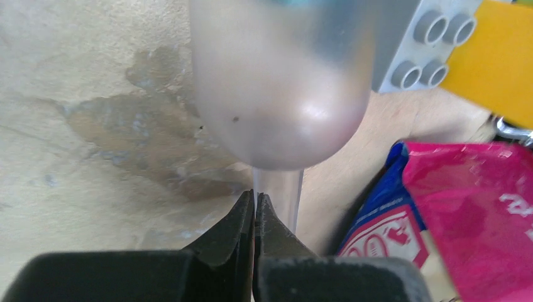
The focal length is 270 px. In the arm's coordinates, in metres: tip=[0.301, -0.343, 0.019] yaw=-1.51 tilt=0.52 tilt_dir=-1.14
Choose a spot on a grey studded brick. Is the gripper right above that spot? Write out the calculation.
Grey studded brick: at (415, 47)
Spot straight below the gripper: (250, 189)
Error right in the picture ≈ 0.041 m
Error up in the picture ≈ 0.085 m
Picture right, in the arm's axes = (cos(yaw), sin(yaw)) = (cos(-1.51), sin(-1.51)) = (0.061, -0.998)
Picture up, in the arm's axes = (-sin(yaw), cos(yaw)) = (0.998, 0.061)
Move = error right × picture right + error up × picture up = 0.041 × (0.061, -0.998) + 0.085 × (0.998, 0.061) = (0.087, -0.036) m
New position = tip + move = (0.301, -0.343) + (0.087, -0.036) = (0.388, -0.379) m
Length of the move = √(0.087² + (-0.036)²) = 0.094 m
Lined up (within 0.02 m)? 0.094 ≥ 0.02, so no
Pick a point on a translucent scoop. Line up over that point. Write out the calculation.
Translucent scoop: at (280, 94)
Spot straight below the gripper: (250, 189)
Error right in the picture ≈ 0.007 m
Error up in the picture ≈ 0.065 m
Picture right, in the arm's axes = (cos(yaw), sin(yaw)) = (cos(-1.51), sin(-1.51)) = (0.061, -0.998)
Picture up, in the arm's axes = (-sin(yaw), cos(yaw)) = (0.998, 0.061)
Move = error right × picture right + error up × picture up = 0.007 × (0.061, -0.998) + 0.065 × (0.998, 0.061) = (0.065, -0.003) m
New position = tip + move = (0.301, -0.343) + (0.065, -0.003) = (0.366, -0.346) m
Length of the move = √(0.065² + (-0.003)²) = 0.065 m
Lined up before the move (within 0.02 m)? 0.065 ≥ 0.02, so no
